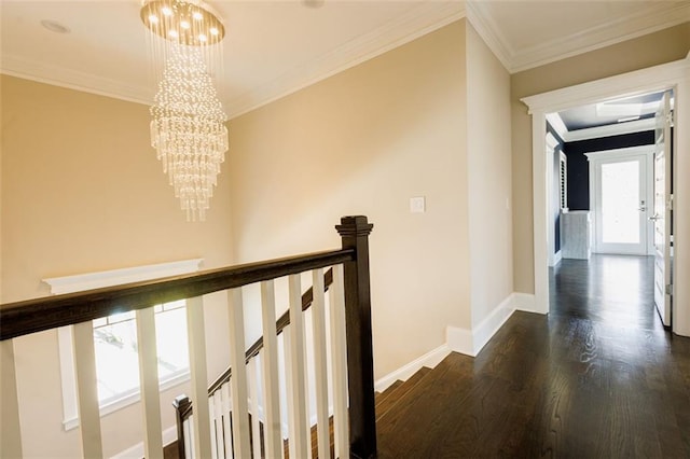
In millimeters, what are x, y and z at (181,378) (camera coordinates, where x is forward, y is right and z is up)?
(4121, -2088, -1908)

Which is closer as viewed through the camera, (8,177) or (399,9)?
(399,9)

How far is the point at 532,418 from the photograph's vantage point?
1.66 meters

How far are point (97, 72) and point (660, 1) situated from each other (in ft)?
16.6

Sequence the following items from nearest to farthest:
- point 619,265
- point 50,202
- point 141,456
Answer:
point 50,202
point 141,456
point 619,265

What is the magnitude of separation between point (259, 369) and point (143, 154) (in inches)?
114

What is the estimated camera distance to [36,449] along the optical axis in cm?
306

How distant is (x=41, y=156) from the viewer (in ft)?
10.4

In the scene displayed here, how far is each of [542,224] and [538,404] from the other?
76.7 inches

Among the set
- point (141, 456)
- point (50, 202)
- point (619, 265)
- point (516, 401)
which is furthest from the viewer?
point (619, 265)

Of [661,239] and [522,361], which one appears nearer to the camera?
[522,361]

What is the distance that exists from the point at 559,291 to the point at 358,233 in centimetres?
376

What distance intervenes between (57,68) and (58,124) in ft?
1.78

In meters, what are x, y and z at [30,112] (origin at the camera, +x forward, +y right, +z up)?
(3.13, -3.06, 1.14)

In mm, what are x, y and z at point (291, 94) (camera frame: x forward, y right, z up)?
(3678, -609, 1543)

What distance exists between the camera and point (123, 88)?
3686 mm

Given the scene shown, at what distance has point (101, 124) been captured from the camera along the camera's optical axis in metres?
3.57

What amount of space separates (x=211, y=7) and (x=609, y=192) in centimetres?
786

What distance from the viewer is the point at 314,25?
2.69 meters

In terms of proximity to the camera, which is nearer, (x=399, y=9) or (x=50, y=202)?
(x=399, y=9)

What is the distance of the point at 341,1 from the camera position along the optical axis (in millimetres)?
2387

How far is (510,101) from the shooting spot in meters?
3.27

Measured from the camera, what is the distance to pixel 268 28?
107 inches
